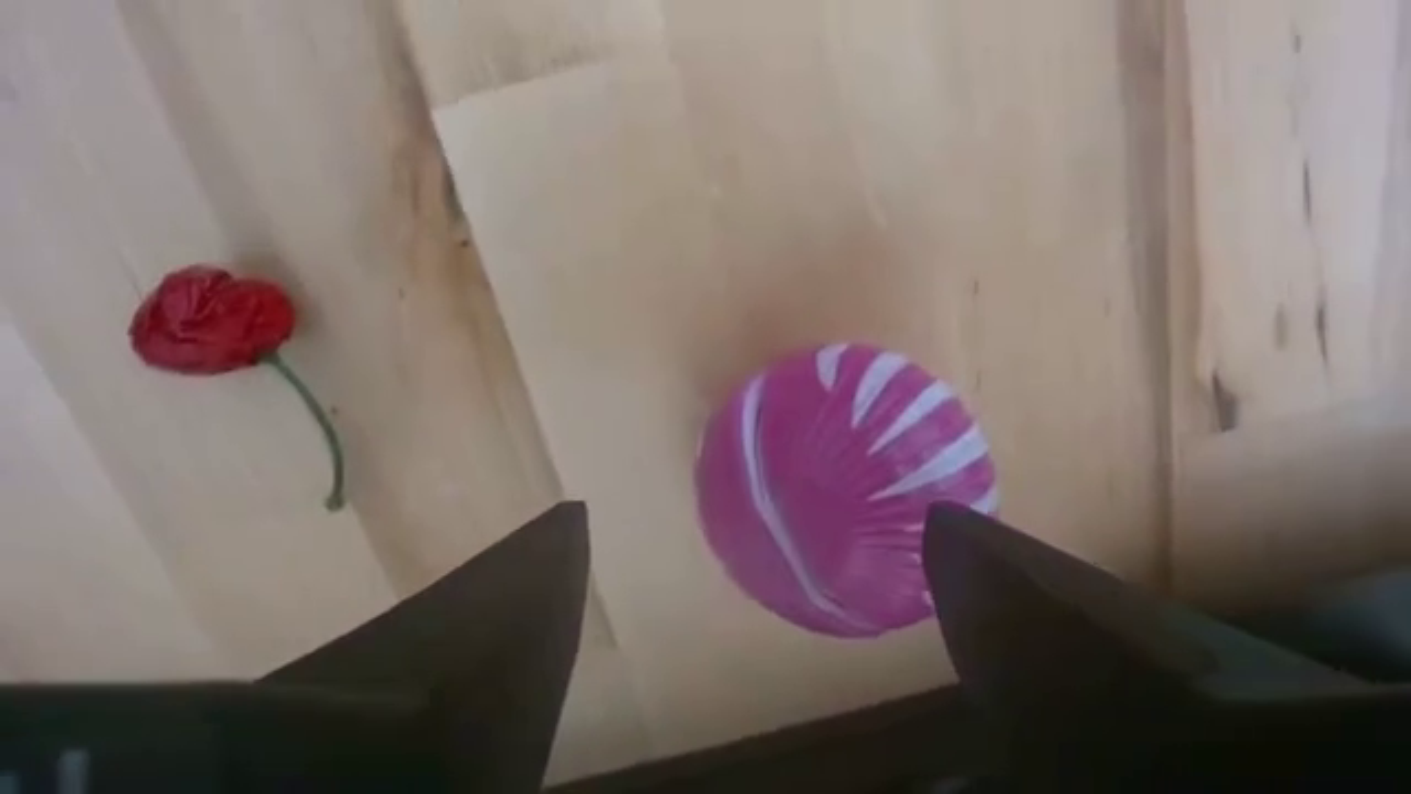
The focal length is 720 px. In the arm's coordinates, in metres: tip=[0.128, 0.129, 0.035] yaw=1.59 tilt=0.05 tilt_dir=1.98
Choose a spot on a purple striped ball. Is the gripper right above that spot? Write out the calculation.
Purple striped ball: pixel (845, 442)
Spot straight below the gripper: (756, 475)
Gap right in the image ~ 0.014 m
Gap up in the image ~ 0.007 m
Image right, in the arm's axes = (cos(yaw), sin(yaw)) = (cos(1.59), sin(1.59)) = (-0.019, 1.000)
Image up, in the arm's axes = (-sin(yaw), cos(yaw)) = (-1.000, -0.019)
Move = gap right * image right + gap up * image up = 0.014 * (-0.019, 1.000) + 0.007 * (-1.000, -0.019) = (-0.007, 0.014) m
Goal = tip + move = (0.128, 0.129) + (-0.007, 0.014) = (0.121, 0.143) m
Length of the move = sqrt((-0.007)**2 + 0.014**2) = 0.016 m
Lined up (within 0.02 m)? 0.016 < 0.02, so yes
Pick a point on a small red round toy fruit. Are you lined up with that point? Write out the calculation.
Small red round toy fruit: pixel (212, 320)
Spot straight below the gripper: (756, 475)
Gap right in the image ~ -0.096 m
Gap up in the image ~ 0.026 m
Image right, in the arm's axes = (cos(yaw), sin(yaw)) = (cos(1.59), sin(1.59)) = (-0.019, 1.000)
Image up, in the arm's axes = (-sin(yaw), cos(yaw)) = (-1.000, -0.019)
Move = gap right * image right + gap up * image up = -0.096 * (-0.019, 1.000) + 0.026 * (-1.000, -0.019) = (-0.024, -0.096) m
Goal = tip + move = (0.128, 0.129) + (-0.024, -0.096) = (0.104, 0.033) m
Length of the move = sqrt((-0.024)**2 + (-0.096)**2) = 0.099 m
Lined up (within 0.02 m)? 0.099 >= 0.02, so no
